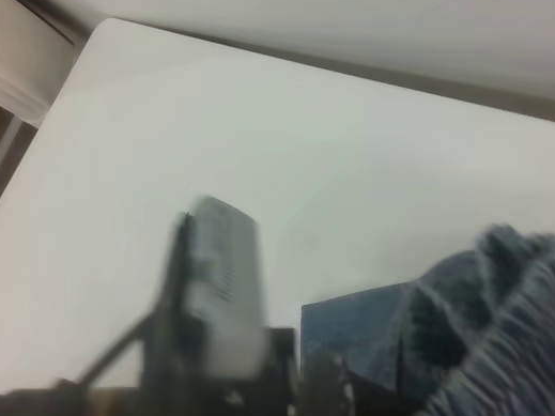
(1) Measure the surface at (107,4) to the surface at (170,142), straight line. Give it in cm.
Solution: 22.7 cm
(2) Estimate the camera's range to the surface at (519,186). Give it in cm.
Solution: 43.8 cm
(3) Camera-to-surface at (107,4) range (cm)?
Solution: 79.5 cm
(4) What is the depth value of the surface at (293,20) (cm)?
Solution: 57.5 cm
(5) What is the depth value of the surface at (277,103) (cm)?
Solution: 61.0 cm
(6) Not the pixel distance, the real one: how far is the surface at (519,186) from the surface at (2,67) (cm)?
Solution: 69.7 cm
